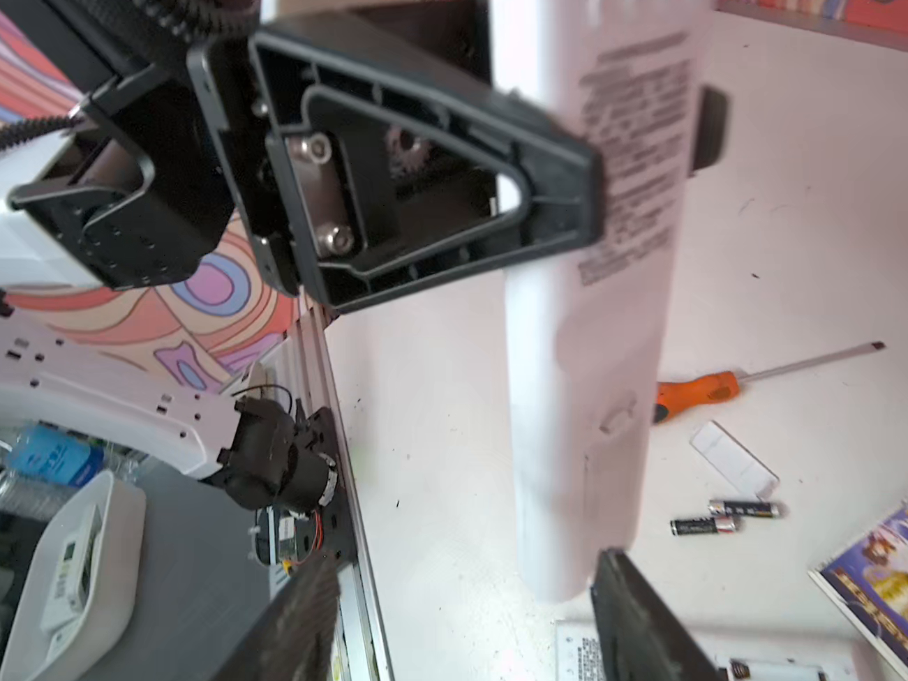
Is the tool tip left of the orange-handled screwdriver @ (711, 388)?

yes

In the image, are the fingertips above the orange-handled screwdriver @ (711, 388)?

no

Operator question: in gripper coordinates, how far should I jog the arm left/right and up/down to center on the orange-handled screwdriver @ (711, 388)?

19.7cm to the right, 13.1cm down

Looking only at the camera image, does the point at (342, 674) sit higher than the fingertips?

no

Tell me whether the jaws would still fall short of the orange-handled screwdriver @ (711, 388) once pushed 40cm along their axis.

no

